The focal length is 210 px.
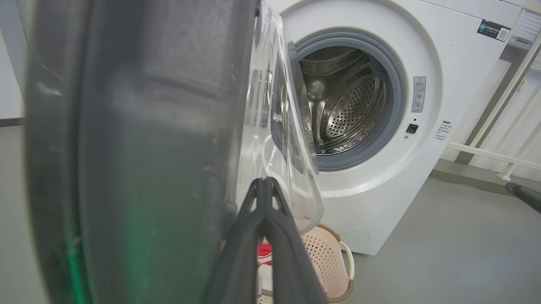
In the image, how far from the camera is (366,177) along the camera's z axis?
1.806ft

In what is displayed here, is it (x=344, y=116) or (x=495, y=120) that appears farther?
(x=495, y=120)

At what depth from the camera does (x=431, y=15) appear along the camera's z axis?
37.0cm

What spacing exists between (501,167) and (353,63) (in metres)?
1.384

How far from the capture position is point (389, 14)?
38.5 cm

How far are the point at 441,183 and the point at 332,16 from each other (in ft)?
4.338

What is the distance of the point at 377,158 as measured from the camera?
527 millimetres

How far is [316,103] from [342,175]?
35.1cm

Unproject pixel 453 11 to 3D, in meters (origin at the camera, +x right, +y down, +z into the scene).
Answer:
(0.337, -0.249, 0.364)

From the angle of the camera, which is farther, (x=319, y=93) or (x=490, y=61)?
(x=319, y=93)

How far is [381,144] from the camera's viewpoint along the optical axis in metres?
0.508

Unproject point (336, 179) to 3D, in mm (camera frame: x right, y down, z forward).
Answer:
(180, 89, 567)

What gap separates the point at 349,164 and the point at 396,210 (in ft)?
0.643

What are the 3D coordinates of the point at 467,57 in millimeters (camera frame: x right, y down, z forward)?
(387, -174, 391)

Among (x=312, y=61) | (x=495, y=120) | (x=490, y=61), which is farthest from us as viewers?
(x=495, y=120)

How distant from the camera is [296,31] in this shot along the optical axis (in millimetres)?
416

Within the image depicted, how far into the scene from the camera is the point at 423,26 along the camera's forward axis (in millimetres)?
377

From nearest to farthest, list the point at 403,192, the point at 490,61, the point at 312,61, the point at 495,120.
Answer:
the point at 490,61 → the point at 403,192 → the point at 312,61 → the point at 495,120

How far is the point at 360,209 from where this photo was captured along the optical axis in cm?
58.0

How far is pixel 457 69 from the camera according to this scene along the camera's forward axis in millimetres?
401

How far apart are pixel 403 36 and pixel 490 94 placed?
1.211 meters

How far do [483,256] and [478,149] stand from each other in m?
0.781

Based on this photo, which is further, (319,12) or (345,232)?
(345,232)
